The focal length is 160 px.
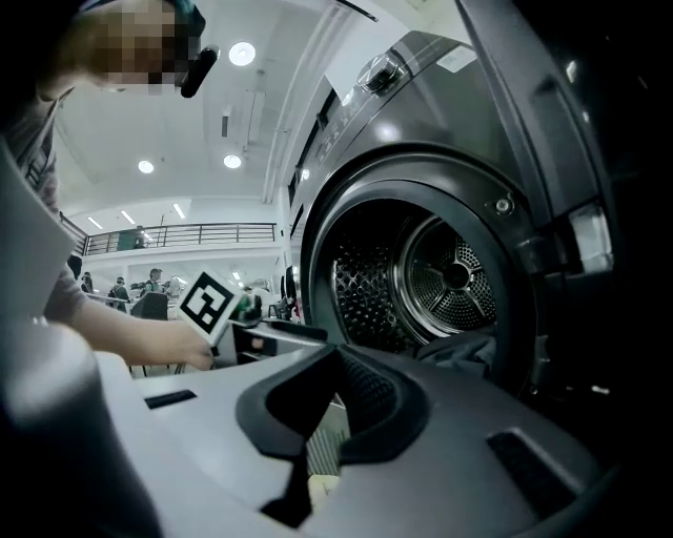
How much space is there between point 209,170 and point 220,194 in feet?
3.482

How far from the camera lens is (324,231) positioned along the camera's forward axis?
1.051 feet

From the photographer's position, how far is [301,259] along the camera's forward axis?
0.402 meters

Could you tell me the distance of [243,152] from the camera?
381.2cm

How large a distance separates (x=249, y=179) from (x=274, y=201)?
48.29 inches

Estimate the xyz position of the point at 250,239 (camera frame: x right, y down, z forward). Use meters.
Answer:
(-2.914, -0.919, 4.917)

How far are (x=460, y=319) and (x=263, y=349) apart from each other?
2.039 feet

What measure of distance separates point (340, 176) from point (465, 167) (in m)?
0.181

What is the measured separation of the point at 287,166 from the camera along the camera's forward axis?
13.515ft

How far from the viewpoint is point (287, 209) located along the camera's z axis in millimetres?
4685

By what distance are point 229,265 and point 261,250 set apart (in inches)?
52.13

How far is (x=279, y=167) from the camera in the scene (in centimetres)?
432.8

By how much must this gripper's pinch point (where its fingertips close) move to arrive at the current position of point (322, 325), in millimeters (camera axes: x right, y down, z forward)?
(-33, 106, 302)

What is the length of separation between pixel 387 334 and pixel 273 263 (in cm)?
566.6

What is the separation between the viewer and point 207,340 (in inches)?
4.93

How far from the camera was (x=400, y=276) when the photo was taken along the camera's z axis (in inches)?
26.51

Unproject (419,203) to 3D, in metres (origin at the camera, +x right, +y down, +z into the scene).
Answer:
(0.082, -0.063, 0.142)

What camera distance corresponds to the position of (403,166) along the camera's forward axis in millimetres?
151

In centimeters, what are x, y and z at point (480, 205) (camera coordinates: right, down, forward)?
(11.2, -4.7, 9.4)

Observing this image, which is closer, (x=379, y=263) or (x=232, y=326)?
(x=232, y=326)

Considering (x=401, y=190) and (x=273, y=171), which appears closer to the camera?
(x=401, y=190)

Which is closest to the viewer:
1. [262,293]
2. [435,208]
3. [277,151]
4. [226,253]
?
[435,208]

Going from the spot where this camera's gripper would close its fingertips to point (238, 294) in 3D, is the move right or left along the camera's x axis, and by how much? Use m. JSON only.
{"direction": "left", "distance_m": 0.096}

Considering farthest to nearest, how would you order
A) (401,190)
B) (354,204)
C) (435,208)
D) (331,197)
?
1. (331,197)
2. (354,204)
3. (401,190)
4. (435,208)

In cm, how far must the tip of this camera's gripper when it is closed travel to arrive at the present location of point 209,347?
13.7

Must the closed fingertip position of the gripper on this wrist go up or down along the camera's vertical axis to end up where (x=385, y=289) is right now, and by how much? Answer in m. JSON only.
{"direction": "down", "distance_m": 0.050}

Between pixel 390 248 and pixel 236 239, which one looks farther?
pixel 236 239
